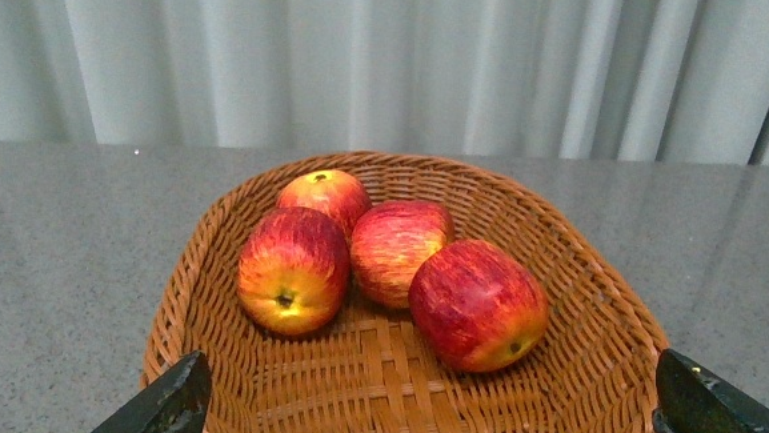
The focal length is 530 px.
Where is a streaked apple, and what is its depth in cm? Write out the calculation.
Pixel: (479, 307)
Edges: (437, 253), (518, 357)
Apparent size = sqrt((518 - 437)^2 + (357 - 253)^2) = 132 px
True size ≈ 6.9 cm
Depth = focal length * true size / apparent size = 530 * 6.9 / 132 = 27.7 cm
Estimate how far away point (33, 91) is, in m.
0.650
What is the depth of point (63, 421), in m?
0.278
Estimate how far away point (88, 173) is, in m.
0.567
